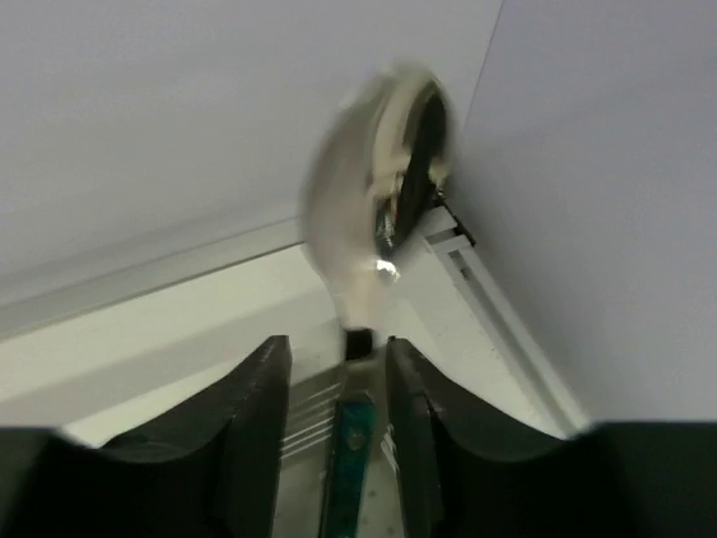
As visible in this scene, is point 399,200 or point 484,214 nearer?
point 399,200

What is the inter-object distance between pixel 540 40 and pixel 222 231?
22.7cm

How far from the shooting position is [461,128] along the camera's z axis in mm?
368

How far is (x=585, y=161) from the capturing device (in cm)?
27.2

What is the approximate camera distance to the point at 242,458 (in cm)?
8.5

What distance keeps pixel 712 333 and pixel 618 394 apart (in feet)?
0.261

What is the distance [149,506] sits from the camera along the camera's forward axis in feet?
0.160

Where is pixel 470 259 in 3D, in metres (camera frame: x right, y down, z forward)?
(0.081, -0.007, 0.369)

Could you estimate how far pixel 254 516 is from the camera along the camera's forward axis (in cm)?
9.5

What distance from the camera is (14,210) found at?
26.1 centimetres

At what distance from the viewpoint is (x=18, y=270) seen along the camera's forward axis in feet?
0.963

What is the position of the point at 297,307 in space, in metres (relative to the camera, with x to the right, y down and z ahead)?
(-0.038, 0.024, 0.312)

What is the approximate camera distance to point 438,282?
0.333 m

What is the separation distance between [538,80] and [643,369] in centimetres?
16.9

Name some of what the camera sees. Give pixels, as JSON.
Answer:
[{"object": "silver spoon", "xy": [372, 191]}]

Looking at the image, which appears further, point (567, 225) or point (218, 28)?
point (567, 225)

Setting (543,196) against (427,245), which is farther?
(427,245)

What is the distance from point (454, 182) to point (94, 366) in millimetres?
285
